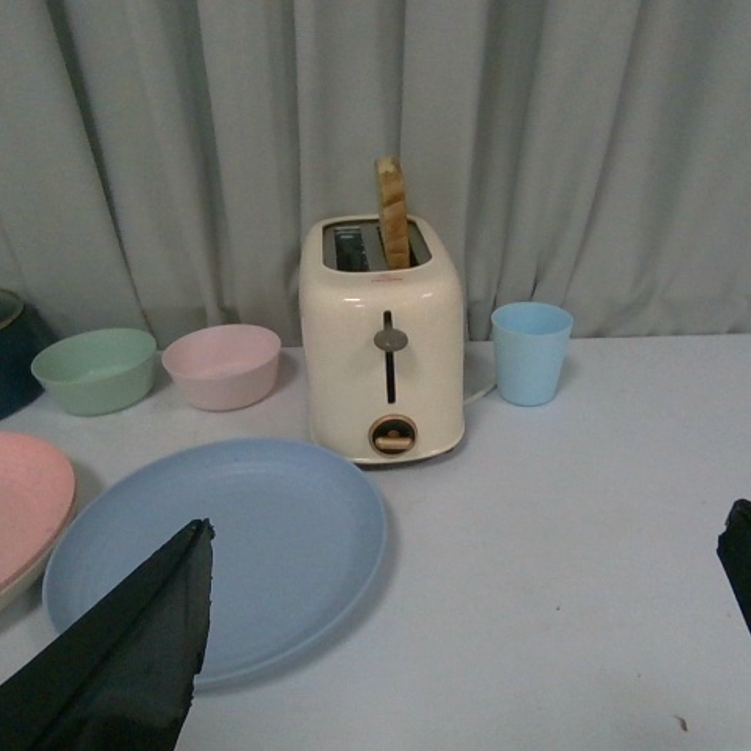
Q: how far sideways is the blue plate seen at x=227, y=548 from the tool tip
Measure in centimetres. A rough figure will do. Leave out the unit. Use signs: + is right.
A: -13
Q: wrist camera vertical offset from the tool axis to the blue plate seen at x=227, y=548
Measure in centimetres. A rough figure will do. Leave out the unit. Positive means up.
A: -26
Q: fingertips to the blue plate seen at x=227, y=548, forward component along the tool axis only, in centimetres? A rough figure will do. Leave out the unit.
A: 26
